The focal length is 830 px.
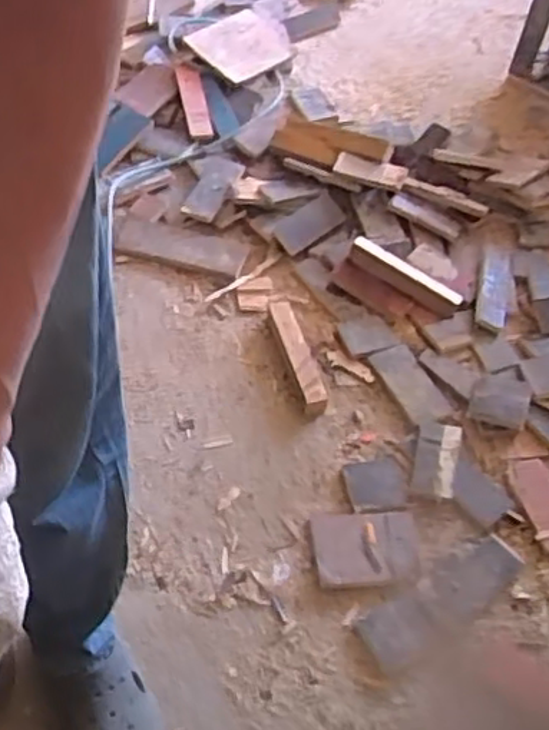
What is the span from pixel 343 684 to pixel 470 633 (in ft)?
0.644

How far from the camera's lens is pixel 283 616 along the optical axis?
1132mm

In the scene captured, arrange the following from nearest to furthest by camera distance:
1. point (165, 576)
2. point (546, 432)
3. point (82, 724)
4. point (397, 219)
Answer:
1. point (82, 724)
2. point (165, 576)
3. point (546, 432)
4. point (397, 219)

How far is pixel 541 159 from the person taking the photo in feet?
5.626

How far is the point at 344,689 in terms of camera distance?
105.8 cm

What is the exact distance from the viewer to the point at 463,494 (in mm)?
1264

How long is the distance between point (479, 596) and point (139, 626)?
18.67 inches

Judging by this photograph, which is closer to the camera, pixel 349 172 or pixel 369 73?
pixel 349 172

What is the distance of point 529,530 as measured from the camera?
1239mm

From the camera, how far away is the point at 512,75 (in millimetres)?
1945

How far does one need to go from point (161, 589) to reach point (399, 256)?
761mm

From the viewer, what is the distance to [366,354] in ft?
4.785

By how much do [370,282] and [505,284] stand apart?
0.755 ft

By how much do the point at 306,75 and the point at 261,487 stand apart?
1.109m

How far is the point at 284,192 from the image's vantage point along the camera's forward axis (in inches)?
66.08

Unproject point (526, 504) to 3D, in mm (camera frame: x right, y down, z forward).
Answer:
(371, 215, 1274)

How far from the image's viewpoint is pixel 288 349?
141.7cm

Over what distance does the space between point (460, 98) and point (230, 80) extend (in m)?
0.504

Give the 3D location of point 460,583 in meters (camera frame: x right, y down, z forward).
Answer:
(0.256, 0.310, 1.170)

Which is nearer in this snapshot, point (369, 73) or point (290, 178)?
point (290, 178)

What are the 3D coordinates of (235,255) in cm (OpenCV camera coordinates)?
(-7.9, -19.9, 160.7)

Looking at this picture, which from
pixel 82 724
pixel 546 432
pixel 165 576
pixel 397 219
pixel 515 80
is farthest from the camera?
pixel 515 80

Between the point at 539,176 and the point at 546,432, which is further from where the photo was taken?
the point at 539,176
